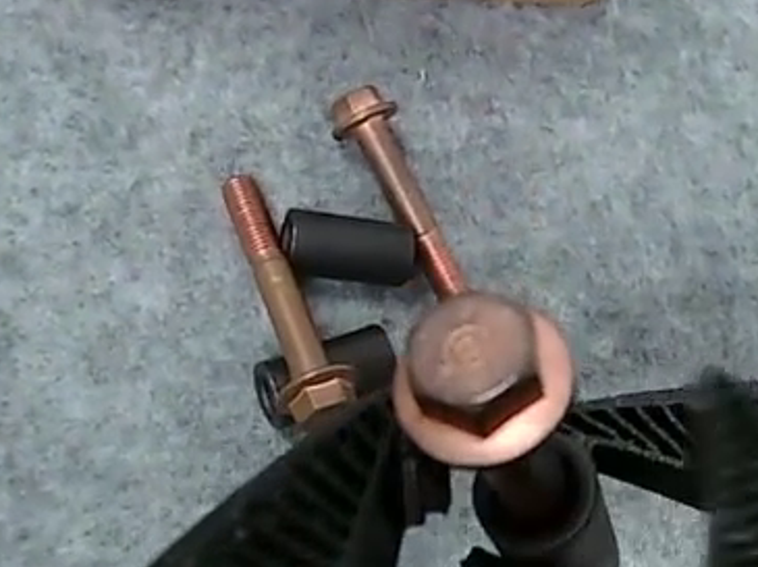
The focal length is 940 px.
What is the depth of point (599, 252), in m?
0.30
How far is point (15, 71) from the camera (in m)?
0.25
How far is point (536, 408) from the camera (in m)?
0.10
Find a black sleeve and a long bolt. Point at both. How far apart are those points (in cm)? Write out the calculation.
Black sleeve: at (347, 248), depth ≈ 24.7 cm
Long bolt: at (399, 194), depth ≈ 26.4 cm
Offset across the image ≈ 1.9 cm
Depth offset = 26.4 - 24.7 = 1.7 cm
Straight-line distance = sqrt(offset across the image^2 + depth offset^2) = sqrt(1.9^2 + 1.7^2) = 2.5 cm
